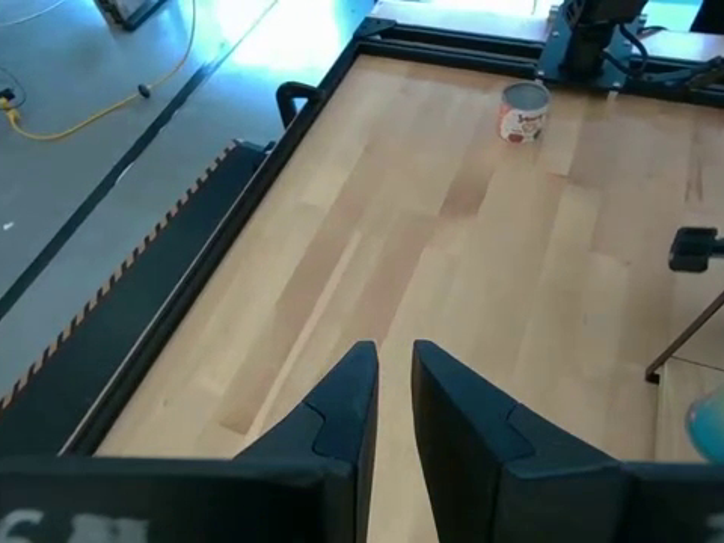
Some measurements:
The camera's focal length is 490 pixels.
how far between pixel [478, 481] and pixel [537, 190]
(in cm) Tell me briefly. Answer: The real-world distance between pixel [478, 481] and pixel [537, 190] is approximately 64.4 cm.
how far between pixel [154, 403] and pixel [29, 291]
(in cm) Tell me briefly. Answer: The real-world distance between pixel [154, 403] and pixel [29, 291] is approximately 156.5 cm.
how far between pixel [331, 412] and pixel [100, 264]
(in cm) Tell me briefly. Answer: The real-world distance between pixel [331, 412] and pixel [100, 264] is approximately 196.9 cm.
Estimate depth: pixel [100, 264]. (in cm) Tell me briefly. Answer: Pixel [100, 264] appears at a camera distance of 178.1 cm.
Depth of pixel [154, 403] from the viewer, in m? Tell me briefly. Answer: Seen from the camera, pixel [154, 403] lies at a depth of 0.538 m.
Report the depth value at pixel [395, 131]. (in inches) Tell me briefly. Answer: The depth of pixel [395, 131] is 29.4 in.
